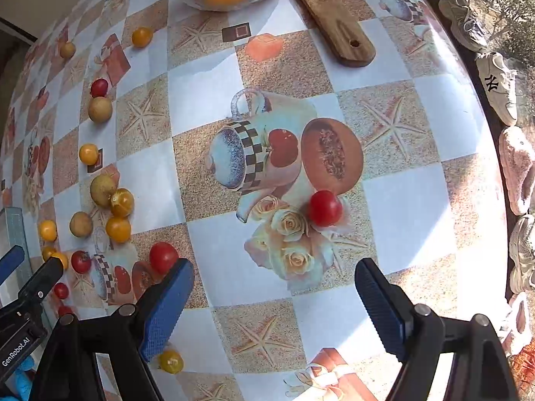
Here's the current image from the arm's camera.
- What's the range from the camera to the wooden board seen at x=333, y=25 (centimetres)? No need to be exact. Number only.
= 15
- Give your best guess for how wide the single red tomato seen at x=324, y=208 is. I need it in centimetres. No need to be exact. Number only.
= 2
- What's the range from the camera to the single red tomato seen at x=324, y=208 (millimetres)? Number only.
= 136
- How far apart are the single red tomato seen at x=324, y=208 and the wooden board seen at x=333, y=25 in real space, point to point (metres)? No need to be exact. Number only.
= 0.14
